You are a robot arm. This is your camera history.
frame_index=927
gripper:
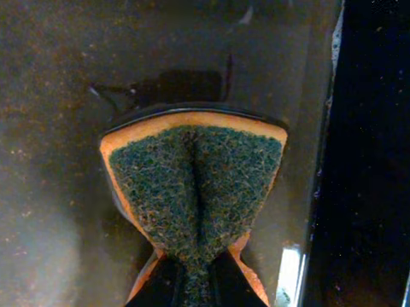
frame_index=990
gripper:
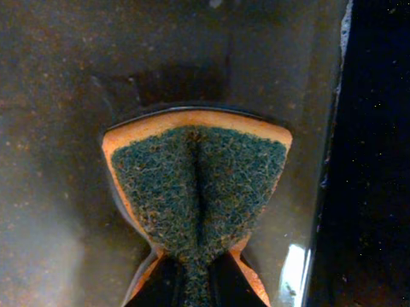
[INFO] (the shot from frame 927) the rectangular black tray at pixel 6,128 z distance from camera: 92 mm
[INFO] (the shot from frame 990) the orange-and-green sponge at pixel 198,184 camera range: 87 mm
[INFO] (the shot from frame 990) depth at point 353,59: 94 mm
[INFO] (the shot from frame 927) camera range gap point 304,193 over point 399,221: 31 mm
